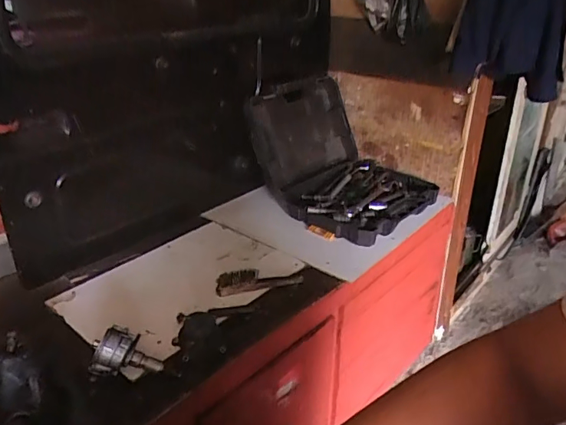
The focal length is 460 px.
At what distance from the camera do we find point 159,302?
1131mm

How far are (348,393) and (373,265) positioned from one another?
0.467 metres

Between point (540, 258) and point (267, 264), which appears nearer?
point (267, 264)

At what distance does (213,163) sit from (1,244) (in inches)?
24.86

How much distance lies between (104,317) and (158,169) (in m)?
0.542

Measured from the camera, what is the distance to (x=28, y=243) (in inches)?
42.66

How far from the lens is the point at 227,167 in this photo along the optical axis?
1.482 meters

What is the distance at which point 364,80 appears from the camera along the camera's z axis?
5.203ft

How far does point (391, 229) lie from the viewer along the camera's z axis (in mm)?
1291

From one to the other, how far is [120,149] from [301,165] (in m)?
0.612

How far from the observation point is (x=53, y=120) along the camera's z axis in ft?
3.291

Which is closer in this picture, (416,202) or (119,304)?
(119,304)

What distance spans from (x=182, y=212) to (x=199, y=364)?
754 mm

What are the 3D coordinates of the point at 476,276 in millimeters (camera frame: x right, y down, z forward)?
(885, 293, 2122)

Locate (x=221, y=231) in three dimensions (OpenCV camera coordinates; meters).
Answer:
(-0.180, 0.055, 1.342)

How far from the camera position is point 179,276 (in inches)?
46.51

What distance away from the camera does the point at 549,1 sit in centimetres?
115.8

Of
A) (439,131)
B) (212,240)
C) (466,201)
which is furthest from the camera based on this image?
(466,201)

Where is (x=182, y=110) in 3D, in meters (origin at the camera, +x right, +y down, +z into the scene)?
(-0.316, -0.320, 1.443)

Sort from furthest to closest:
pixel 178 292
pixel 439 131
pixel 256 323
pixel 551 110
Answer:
pixel 551 110, pixel 439 131, pixel 178 292, pixel 256 323

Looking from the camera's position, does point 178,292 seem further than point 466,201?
No

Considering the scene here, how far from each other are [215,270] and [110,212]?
320 mm

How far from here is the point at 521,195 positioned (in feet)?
7.881
